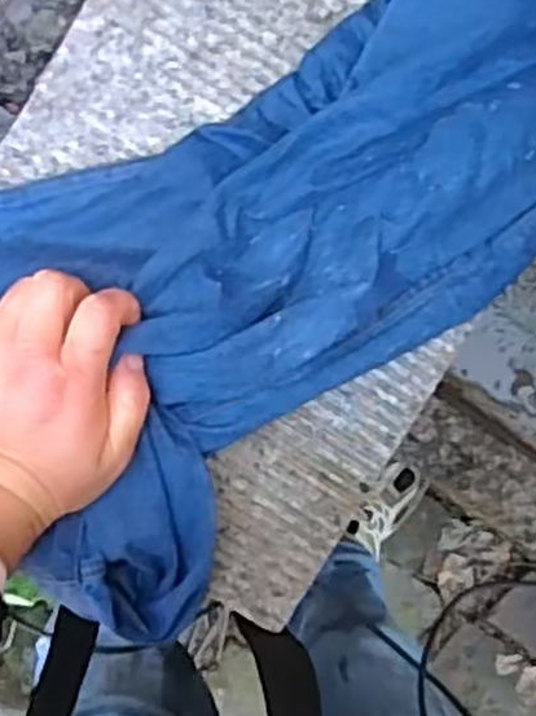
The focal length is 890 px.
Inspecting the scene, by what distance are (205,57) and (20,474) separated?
9.75 inches

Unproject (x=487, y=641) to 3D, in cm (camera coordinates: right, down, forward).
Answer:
(30.3, 39.0, 128.5)

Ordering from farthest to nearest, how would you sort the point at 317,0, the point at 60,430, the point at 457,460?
the point at 457,460 → the point at 317,0 → the point at 60,430

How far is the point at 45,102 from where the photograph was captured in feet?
1.595

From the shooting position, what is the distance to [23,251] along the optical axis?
480 millimetres

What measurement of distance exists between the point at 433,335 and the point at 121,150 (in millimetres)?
204

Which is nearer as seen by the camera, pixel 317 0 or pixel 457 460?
pixel 317 0

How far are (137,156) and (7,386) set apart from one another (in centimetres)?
14.9

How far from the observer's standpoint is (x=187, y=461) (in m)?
0.483

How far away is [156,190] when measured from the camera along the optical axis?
19.00 inches

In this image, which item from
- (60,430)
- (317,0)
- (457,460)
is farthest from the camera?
(457,460)

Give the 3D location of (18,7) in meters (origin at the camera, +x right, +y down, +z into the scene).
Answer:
(-0.141, -0.198, 0.486)

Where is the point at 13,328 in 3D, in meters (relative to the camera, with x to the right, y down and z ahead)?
(-0.128, -0.016, 0.442)

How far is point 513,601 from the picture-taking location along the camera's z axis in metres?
1.285

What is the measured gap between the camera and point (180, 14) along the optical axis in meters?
0.487

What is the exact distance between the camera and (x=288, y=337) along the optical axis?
47.8 centimetres

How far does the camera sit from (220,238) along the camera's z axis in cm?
46.9

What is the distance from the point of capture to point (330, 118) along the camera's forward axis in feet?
1.543

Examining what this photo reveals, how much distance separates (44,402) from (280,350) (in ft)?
0.413

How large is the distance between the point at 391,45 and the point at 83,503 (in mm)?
293

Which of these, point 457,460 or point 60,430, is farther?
point 457,460

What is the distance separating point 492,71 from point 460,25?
1.23 inches

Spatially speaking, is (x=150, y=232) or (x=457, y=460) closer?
(x=150, y=232)
